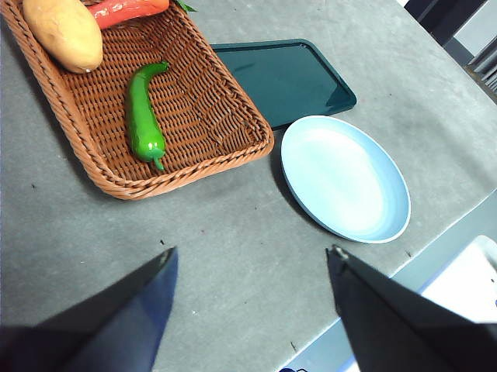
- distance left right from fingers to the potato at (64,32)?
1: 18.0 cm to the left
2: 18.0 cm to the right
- 1
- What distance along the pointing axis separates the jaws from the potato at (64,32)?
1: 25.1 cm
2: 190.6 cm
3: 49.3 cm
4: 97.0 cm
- 1
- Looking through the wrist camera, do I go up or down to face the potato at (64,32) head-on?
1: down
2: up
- 2
